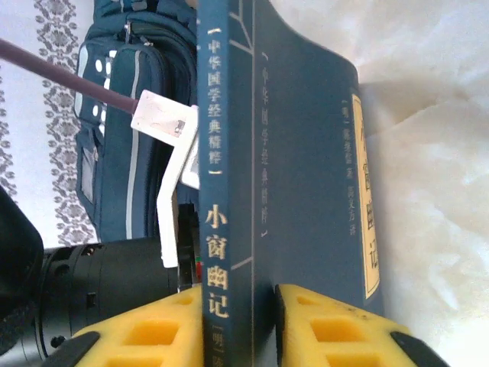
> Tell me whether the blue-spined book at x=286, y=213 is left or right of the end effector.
Right.
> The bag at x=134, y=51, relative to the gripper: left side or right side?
Left.
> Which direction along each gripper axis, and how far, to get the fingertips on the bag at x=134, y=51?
Left: 9.7 centimeters; up: 6.5 centimeters; forward: 22.2 centimeters.
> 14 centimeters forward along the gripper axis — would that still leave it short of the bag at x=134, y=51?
Yes.
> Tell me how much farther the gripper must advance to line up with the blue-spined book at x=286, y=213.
1.6 centimeters.
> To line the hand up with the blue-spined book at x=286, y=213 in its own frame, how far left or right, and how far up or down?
Right: 1.3 centimeters; up: 2.2 centimeters.
